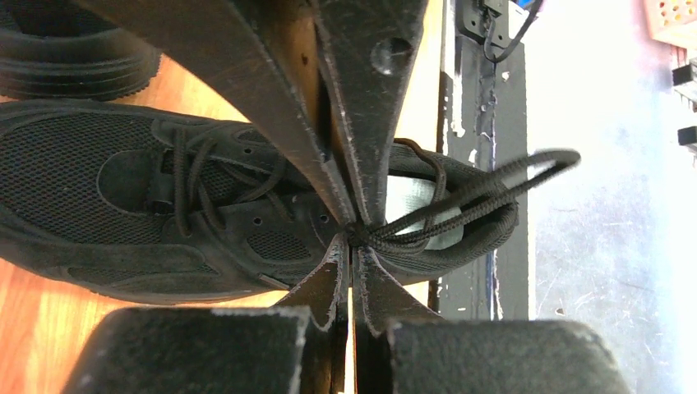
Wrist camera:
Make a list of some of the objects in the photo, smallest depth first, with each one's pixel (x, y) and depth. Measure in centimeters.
1. black shoe: [135, 203], 14.8 cm
2. black shoe: [49, 48], 15.0 cm

